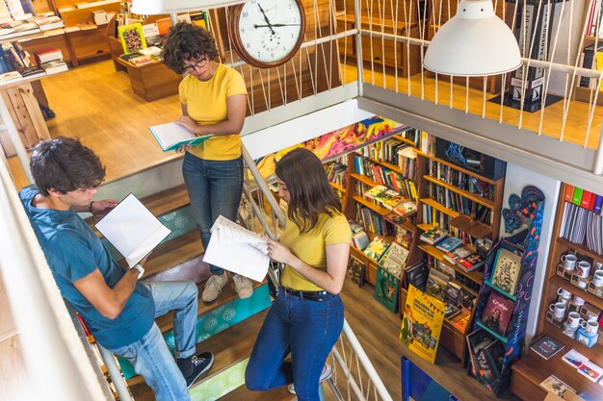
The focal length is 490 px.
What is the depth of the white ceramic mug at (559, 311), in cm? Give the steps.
Opposite edges: (559, 301), (559, 320)
Actual span ≈ 16.5 cm
Apparent span = 320 - 301 = 19 px
Distance from the camera = focal length × actual span / apparent span = 490 × 16.5 / 19 = 425.5 cm
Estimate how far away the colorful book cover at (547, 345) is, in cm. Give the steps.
Opposite edges: (536, 339), (556, 354)
Actual span ≈ 21.8 cm
Apparent span = √((556 - 536)² + (354 - 339)²) = 25 px
Distance from the camera = focal length × actual span / apparent span = 490 × 21.8 / 25 = 427.3 cm
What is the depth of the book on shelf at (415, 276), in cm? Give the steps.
Opposite edges: (422, 260), (422, 291)
Actual span ≈ 33.8 cm
Apparent span = 291 - 260 = 31 px
Distance from the camera = focal length × actual span / apparent span = 490 × 33.8 / 31 = 534.3 cm
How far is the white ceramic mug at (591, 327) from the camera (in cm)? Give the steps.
Opposite edges: (581, 326), (599, 326)
Actual span ≈ 14.3 cm
Apparent span = 599 - 581 = 18 px
Distance from the camera = focal length × actual span / apparent span = 490 × 14.3 / 18 = 389.3 cm
